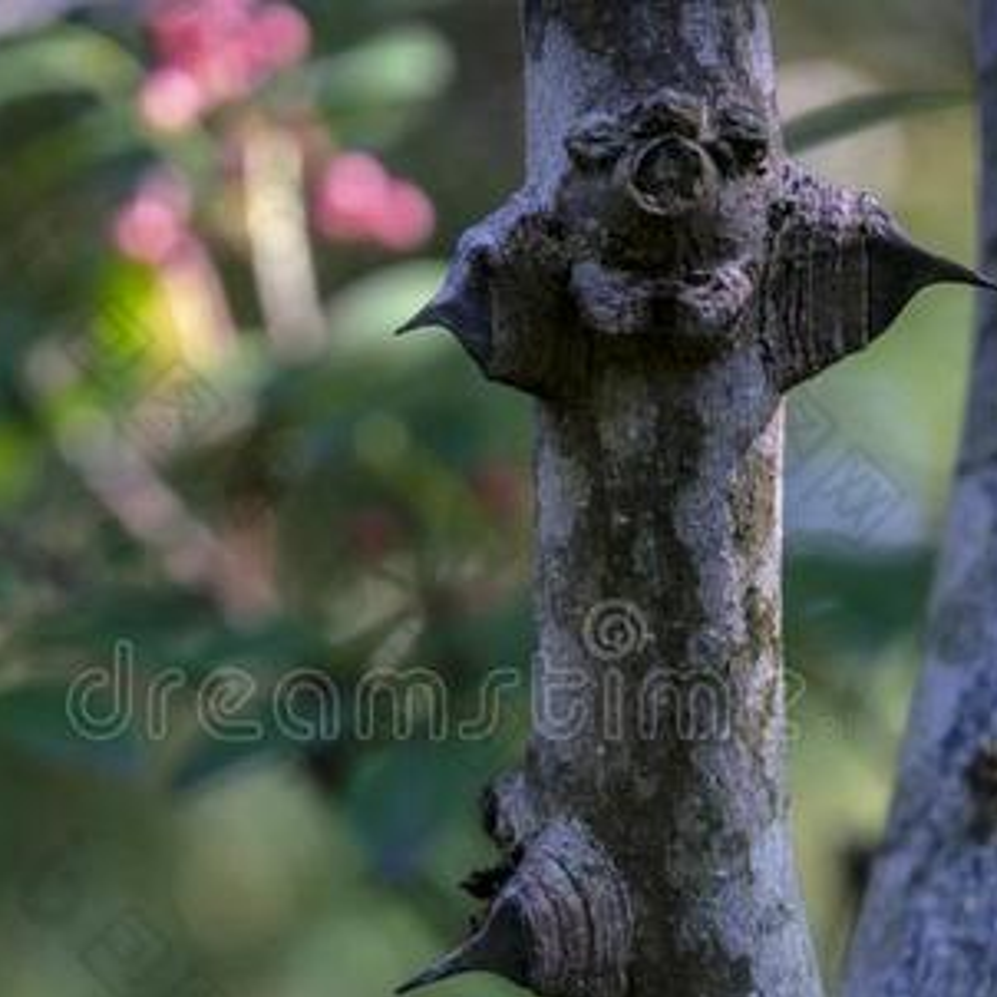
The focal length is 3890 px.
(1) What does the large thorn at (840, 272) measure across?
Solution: About 1.1 in, judging by the image.
